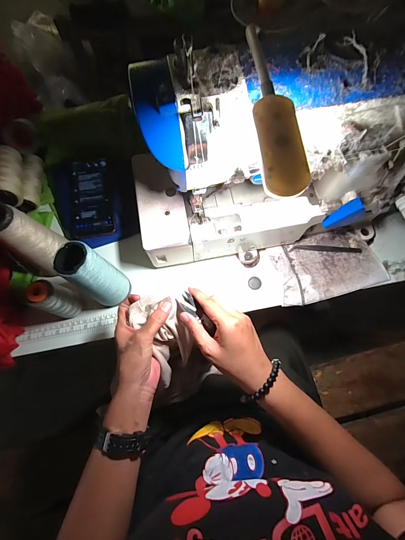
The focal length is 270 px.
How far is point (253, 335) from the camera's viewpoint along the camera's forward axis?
13.53 inches

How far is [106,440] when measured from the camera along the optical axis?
1.019 ft

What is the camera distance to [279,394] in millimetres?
321

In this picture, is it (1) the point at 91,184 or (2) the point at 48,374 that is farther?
(2) the point at 48,374

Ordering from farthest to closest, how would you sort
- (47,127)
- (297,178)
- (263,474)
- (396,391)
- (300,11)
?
(396,391) → (47,127) → (300,11) → (263,474) → (297,178)

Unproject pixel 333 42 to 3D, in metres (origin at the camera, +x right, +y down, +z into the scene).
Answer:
(0.118, -0.206, 0.245)

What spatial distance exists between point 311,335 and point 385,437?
0.533 m

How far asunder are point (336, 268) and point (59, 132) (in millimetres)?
614

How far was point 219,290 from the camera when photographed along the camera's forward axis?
0.523 m

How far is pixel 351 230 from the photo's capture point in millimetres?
534

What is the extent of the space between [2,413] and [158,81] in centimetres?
141.4

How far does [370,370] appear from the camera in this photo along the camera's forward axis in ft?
2.129

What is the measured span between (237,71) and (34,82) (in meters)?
1.815

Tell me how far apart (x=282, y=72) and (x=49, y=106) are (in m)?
1.774

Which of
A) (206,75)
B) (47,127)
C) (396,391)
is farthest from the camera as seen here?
(396,391)

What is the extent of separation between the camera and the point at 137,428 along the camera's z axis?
329 millimetres

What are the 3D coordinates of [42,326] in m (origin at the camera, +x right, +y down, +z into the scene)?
(-0.288, 0.101, 0.489)

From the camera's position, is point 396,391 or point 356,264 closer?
point 356,264

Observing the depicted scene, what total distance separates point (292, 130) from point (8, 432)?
1488mm

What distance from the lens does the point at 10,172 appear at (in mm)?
484

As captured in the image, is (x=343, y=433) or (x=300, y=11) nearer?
(x=343, y=433)

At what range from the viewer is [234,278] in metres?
0.528

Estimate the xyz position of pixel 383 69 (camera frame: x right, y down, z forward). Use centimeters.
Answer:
(16.6, -18.3, 24.8)
